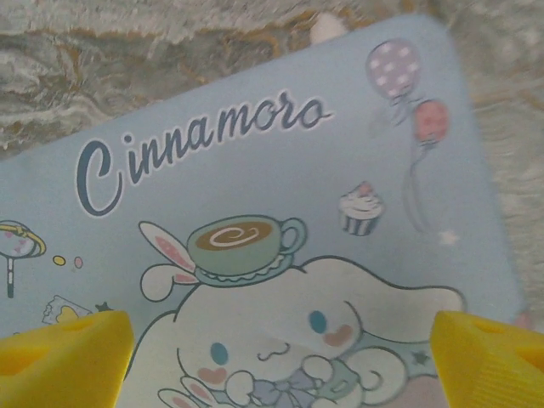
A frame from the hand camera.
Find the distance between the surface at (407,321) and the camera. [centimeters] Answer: 10.9
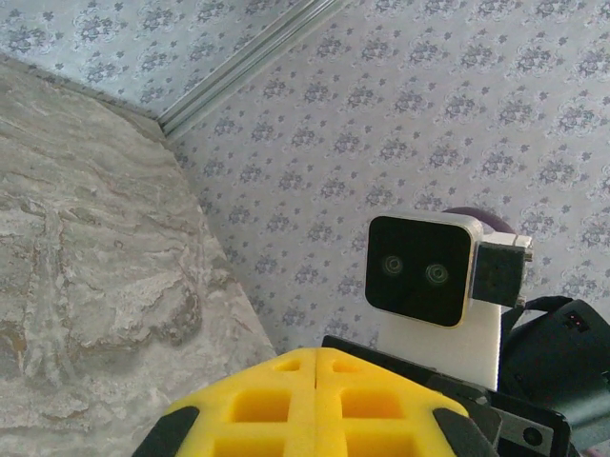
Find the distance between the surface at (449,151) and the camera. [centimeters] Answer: 64.2
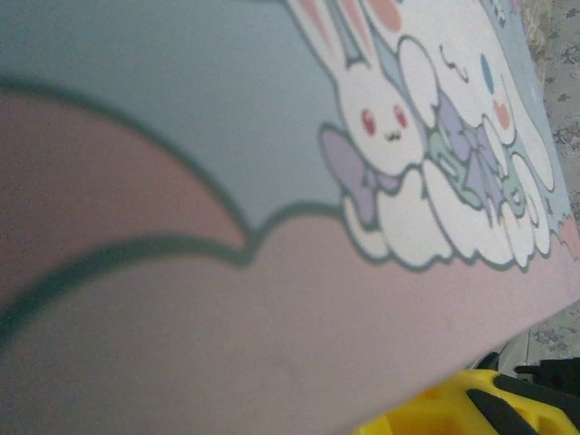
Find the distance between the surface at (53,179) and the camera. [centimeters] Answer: 3.6
